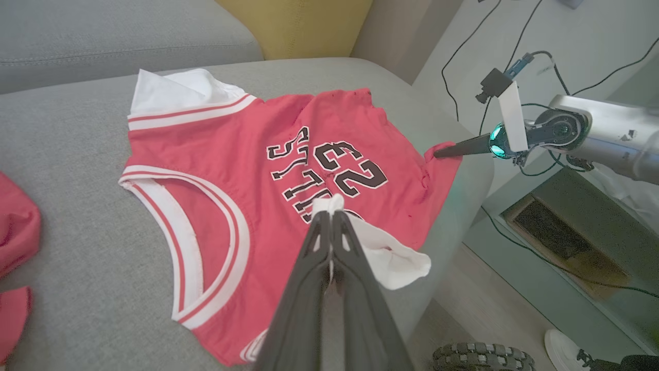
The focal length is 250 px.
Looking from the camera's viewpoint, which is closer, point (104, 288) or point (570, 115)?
point (104, 288)

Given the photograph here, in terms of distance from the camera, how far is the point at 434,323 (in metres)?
0.662

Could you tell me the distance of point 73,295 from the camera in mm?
166

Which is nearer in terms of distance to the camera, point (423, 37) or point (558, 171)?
point (558, 171)

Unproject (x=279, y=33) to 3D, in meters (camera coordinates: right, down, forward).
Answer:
(-0.132, -0.427, 0.651)

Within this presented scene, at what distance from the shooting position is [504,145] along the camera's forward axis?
32.0cm

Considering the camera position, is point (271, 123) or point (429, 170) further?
point (429, 170)

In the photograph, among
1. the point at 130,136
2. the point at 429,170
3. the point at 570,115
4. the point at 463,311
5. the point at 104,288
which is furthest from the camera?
the point at 463,311

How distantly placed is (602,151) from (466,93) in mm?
748

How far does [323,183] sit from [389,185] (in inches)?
3.95

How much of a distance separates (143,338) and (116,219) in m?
0.100

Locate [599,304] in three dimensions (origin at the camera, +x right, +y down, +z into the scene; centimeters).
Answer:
(79.6, 31.8, 69.8)

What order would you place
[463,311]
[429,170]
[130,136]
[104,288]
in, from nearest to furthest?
[104,288], [130,136], [429,170], [463,311]

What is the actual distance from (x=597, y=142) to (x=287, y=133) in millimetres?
369

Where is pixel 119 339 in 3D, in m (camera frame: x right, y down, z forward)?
(-0.143, 0.097, 0.164)

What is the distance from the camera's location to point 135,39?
43.8 centimetres

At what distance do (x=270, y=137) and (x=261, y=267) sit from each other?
0.165m

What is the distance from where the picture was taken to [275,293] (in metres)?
0.217

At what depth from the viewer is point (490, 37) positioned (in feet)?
2.648

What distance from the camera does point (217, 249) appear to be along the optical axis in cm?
22.0

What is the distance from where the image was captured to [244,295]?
0.681 feet

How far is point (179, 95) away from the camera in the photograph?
281 millimetres

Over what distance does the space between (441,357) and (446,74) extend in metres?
0.926
